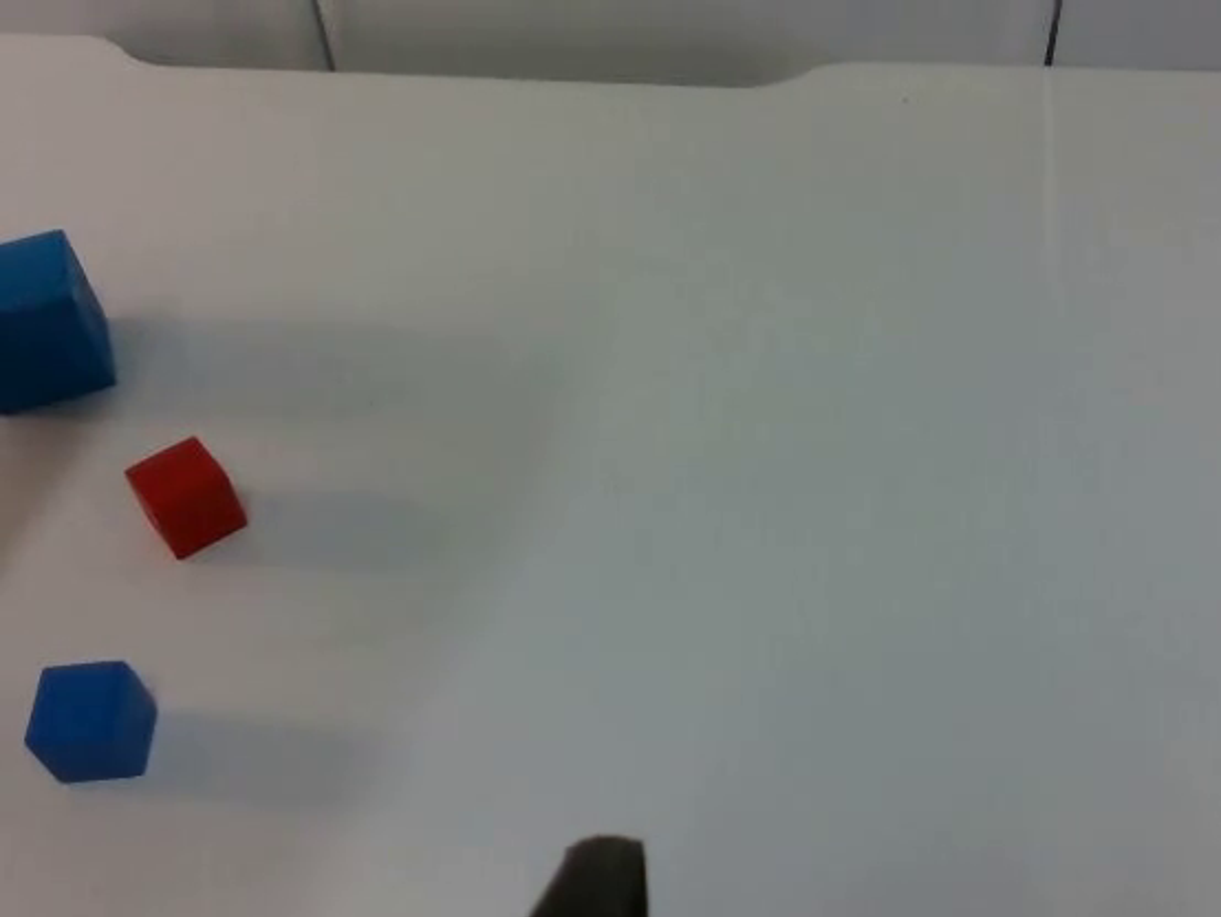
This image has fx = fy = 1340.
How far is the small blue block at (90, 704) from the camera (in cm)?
44.3
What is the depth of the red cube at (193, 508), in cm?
49.3
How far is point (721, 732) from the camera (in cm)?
45.6
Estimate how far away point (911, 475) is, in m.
0.531
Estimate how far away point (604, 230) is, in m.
0.642
